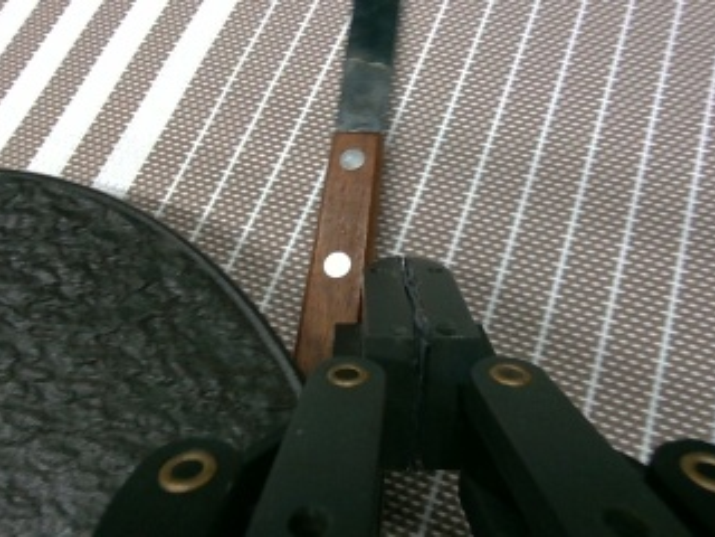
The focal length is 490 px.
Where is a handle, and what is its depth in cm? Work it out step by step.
Position in the image: (342, 251)
Endpoints: (314, 249), (372, 259)
Apparent size = √((372 − 314)² + (259 − 249)²) = 59 px
Physical size ≈ 1.1 cm
Depth = focal length × physical size ÷ apparent size = 490 × 1.1 ÷ 59 = 9.1 cm
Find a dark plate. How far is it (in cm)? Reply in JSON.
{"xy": [83, 350], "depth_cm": 10.2}
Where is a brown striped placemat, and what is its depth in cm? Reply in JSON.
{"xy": [590, 135], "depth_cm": 12.7}
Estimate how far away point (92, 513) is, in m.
0.093
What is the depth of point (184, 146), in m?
0.137
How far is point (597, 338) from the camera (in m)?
0.109
